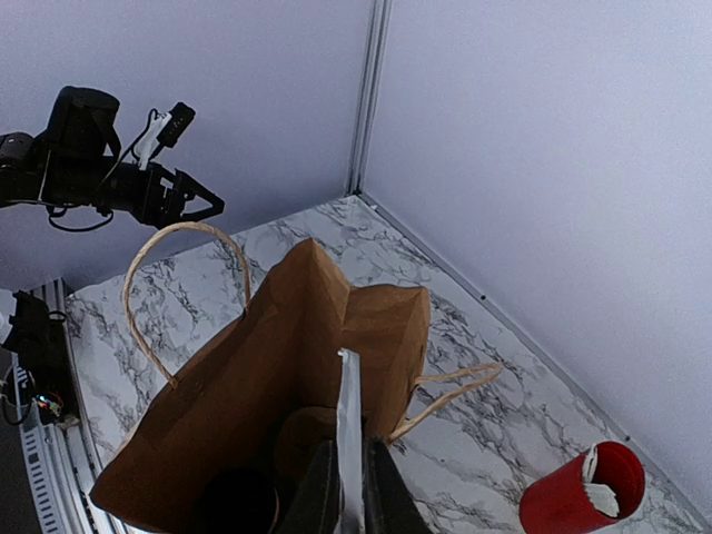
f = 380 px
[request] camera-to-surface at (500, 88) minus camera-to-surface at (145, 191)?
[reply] Something like 0.180 m.
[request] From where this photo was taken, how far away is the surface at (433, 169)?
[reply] 0.762 m or so.
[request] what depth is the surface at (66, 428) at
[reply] Somewhere near 0.428 m.
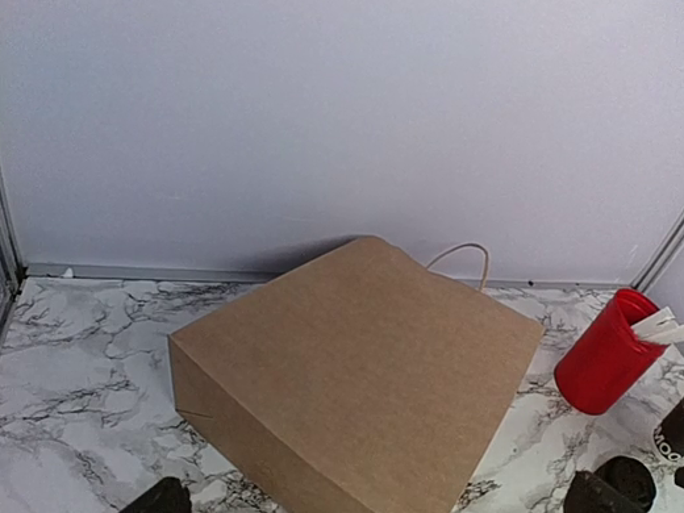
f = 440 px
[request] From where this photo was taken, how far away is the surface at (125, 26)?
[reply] 0.376 m or so.
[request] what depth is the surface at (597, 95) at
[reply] Somewhere near 0.528 m.
